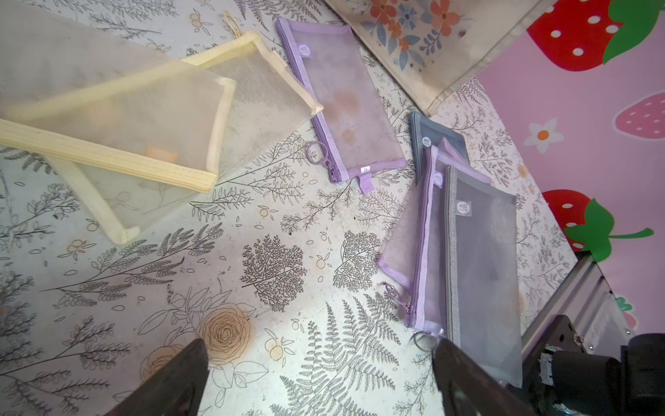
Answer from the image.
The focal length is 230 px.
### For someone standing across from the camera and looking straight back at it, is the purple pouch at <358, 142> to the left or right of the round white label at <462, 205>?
right

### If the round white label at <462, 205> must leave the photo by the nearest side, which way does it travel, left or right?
right

